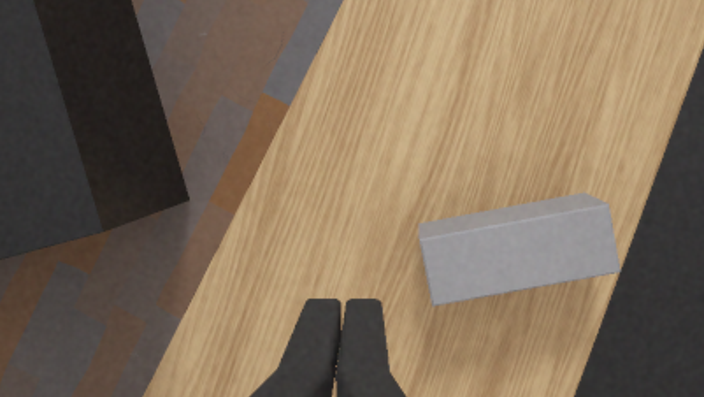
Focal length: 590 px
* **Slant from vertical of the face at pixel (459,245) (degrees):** 90
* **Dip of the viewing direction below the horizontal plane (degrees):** 80
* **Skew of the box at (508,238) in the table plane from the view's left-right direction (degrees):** 11
